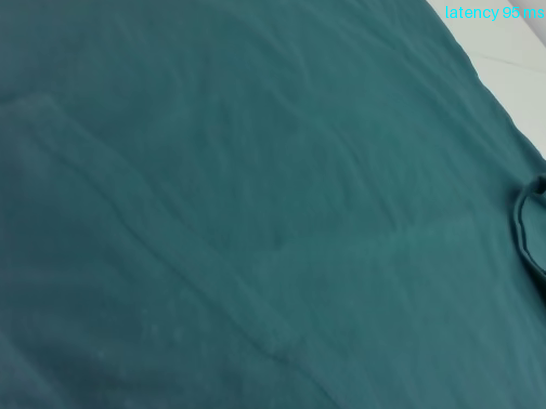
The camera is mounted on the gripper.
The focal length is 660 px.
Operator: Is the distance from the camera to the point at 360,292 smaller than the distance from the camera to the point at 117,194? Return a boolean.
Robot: false
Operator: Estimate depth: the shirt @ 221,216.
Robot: 27.8 centimeters, roughly.
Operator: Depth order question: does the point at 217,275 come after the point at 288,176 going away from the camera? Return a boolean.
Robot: false
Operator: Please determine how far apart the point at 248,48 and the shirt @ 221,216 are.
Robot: Close to 14.4 centimeters.
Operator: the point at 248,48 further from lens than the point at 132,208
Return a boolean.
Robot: true
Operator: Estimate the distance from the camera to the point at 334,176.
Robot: 35.1 centimeters from the camera.
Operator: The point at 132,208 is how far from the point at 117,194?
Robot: Around 0.8 centimeters.
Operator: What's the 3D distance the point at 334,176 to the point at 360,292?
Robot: I'd say 7.5 centimeters.
